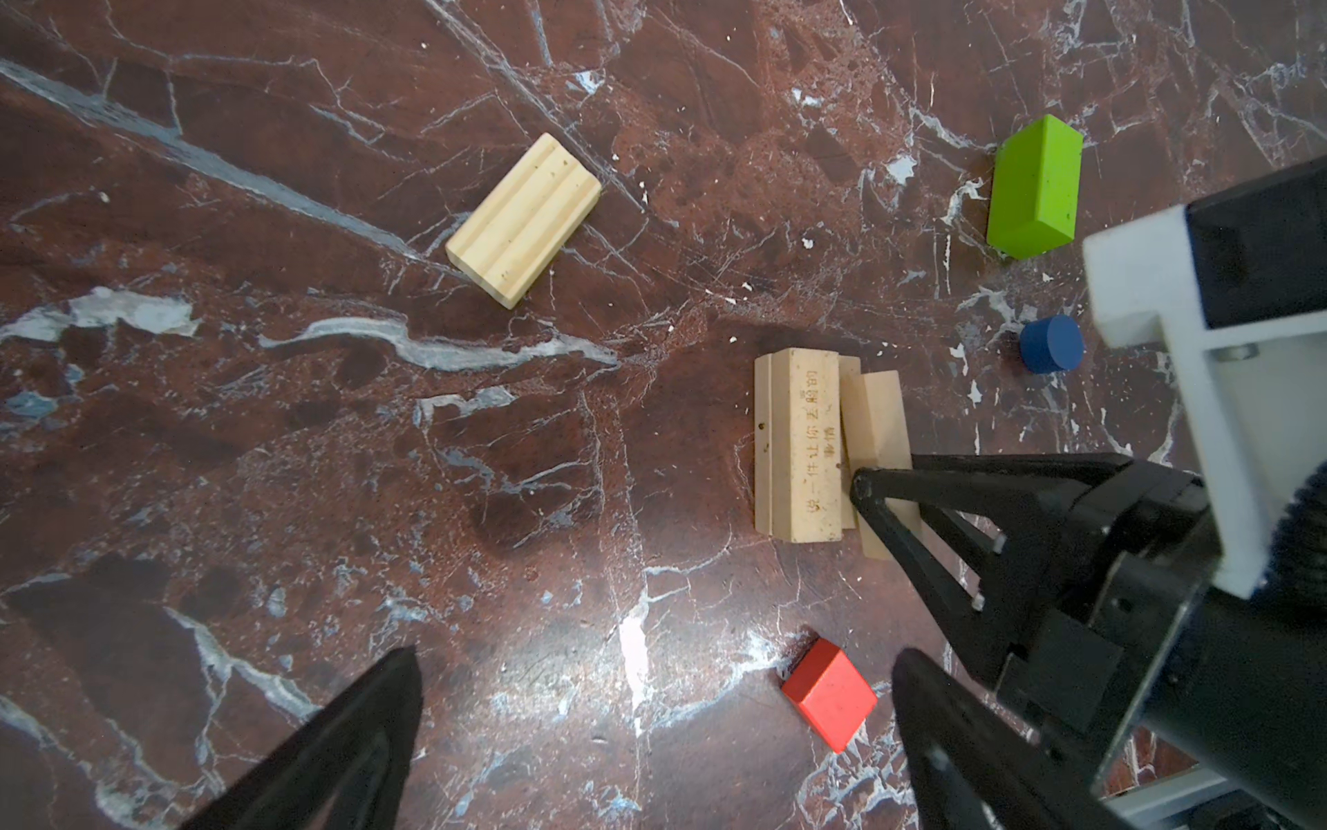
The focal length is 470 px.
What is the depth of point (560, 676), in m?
0.186
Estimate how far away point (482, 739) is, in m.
0.175
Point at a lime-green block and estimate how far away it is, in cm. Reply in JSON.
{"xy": [1039, 160], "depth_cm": 25.5}
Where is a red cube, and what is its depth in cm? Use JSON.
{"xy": [826, 687], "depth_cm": 20.5}
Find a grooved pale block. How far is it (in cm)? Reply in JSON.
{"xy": [504, 246], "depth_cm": 17.7}
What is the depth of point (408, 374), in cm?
17.7
